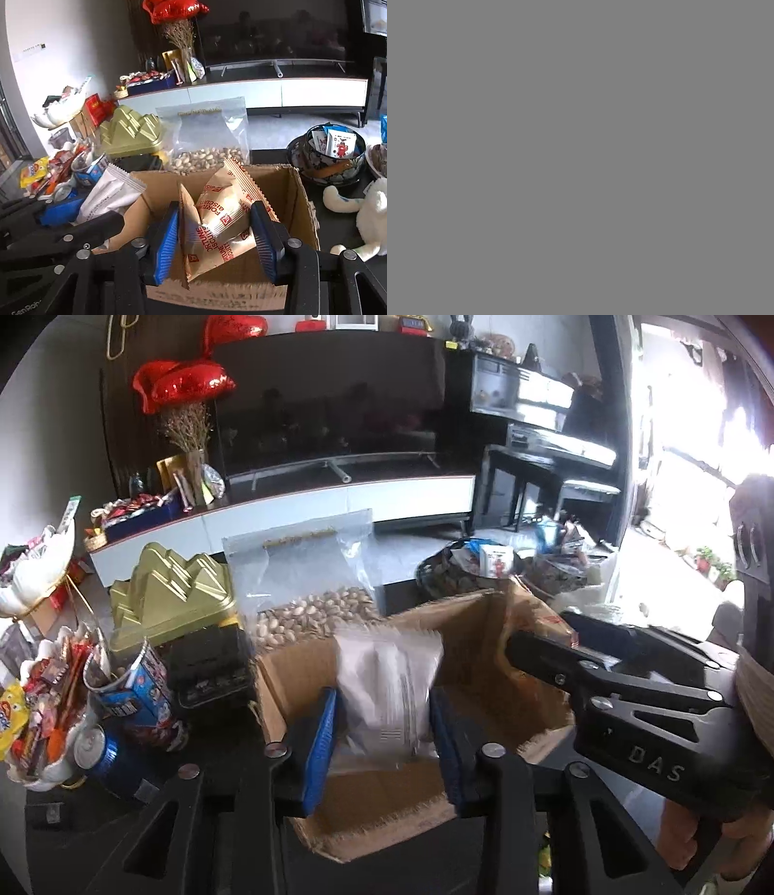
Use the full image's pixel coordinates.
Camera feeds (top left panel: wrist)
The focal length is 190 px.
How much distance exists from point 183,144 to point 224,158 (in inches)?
4.18

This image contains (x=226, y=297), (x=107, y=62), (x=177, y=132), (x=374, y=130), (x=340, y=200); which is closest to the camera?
(x=226, y=297)

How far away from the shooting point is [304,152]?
0.391 meters

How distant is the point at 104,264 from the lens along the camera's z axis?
0.069 metres

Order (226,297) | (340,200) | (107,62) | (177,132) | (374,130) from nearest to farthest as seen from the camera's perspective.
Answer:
1. (226,297)
2. (340,200)
3. (177,132)
4. (374,130)
5. (107,62)

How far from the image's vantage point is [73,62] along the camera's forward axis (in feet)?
6.583

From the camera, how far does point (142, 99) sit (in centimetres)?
144.1

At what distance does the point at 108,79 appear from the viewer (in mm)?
2682

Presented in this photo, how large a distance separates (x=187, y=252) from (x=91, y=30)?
10.564 ft

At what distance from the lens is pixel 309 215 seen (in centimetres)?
15.3

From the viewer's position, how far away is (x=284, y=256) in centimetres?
6.9

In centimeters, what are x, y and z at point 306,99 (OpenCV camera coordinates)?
(74.8, -39.1, 110.6)

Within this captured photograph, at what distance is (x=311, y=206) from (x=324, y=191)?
195 millimetres

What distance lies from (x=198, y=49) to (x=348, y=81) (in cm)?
114.0

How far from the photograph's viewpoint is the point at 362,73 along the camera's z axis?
0.928m

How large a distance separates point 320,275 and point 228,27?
5.129 ft

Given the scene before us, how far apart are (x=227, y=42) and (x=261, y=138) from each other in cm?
79.3

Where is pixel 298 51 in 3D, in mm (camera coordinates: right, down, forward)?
(783, -818, 1175)

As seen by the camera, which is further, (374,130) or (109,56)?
(109,56)

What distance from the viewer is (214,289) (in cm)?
13.3

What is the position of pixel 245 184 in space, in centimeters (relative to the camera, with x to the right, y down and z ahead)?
(3.4, 1.9, 12.7)

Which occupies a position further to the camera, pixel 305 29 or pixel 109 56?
pixel 109 56
